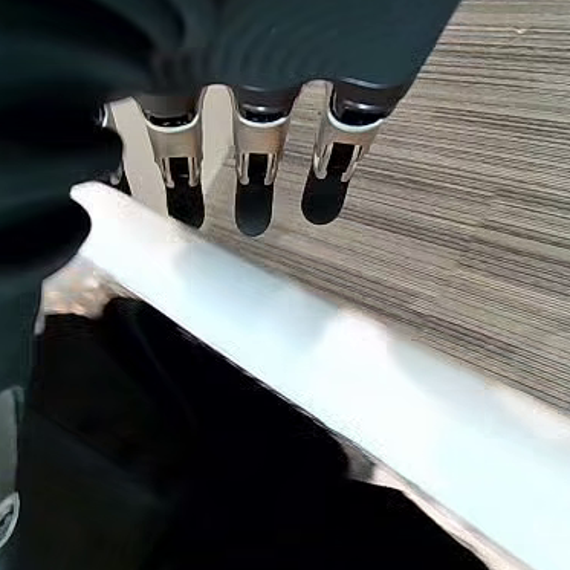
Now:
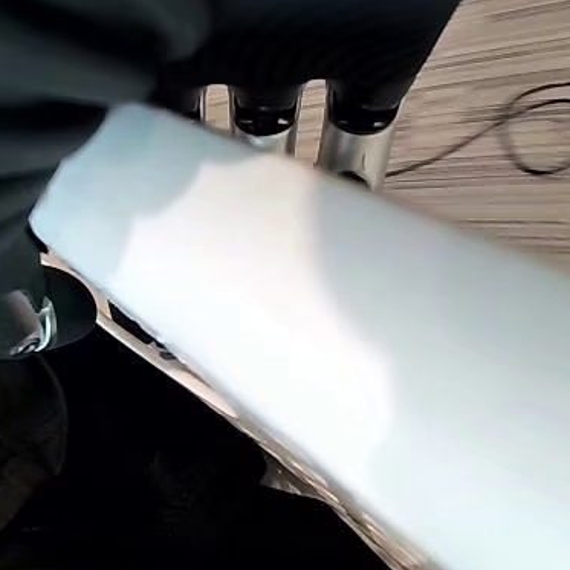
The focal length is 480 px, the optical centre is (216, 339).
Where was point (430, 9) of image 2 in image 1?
on the gripper
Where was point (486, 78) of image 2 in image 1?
out of view
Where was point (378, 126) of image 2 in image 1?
on the gripper
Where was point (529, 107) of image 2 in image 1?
out of view
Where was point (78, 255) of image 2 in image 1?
moved
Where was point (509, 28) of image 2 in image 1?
out of view
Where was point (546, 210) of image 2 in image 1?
out of view
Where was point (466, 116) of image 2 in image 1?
out of view
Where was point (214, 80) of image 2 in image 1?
on the gripper
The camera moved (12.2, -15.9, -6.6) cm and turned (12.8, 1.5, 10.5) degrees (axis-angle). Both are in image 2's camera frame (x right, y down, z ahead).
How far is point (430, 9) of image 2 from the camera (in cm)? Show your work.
Match in image 1: it moves with the camera, so can't triangulate
Depth ~ 6.3 cm
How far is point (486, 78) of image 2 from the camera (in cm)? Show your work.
Match in image 1: out of view, so can't triangulate
Depth ~ 71.8 cm
